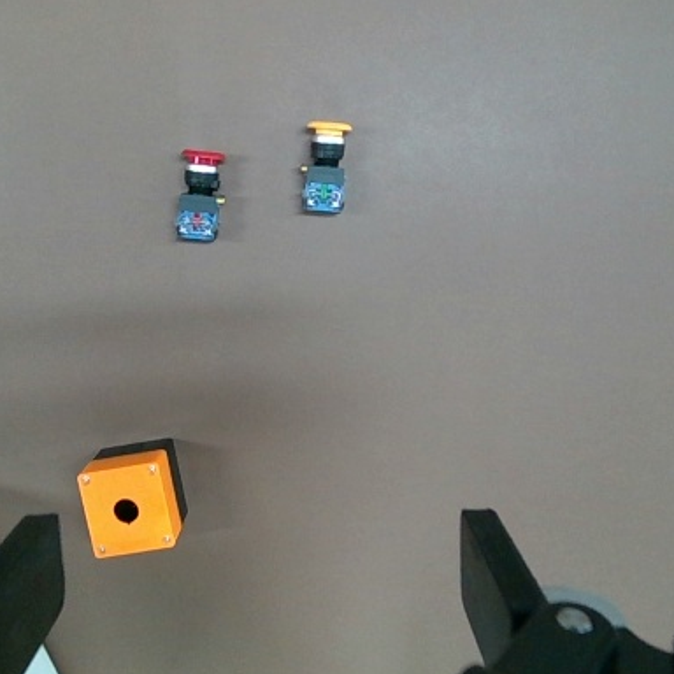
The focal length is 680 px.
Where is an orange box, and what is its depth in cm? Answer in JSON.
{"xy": [132, 494], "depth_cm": 58.1}
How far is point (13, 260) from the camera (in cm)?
62.3
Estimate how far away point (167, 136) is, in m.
0.61
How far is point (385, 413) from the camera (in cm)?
63.4
